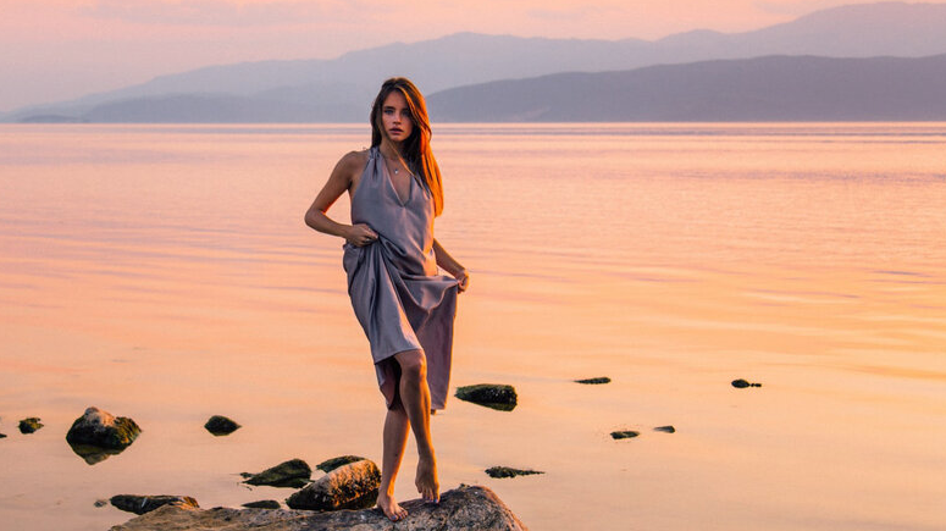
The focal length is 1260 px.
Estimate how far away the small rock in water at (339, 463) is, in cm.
927.3
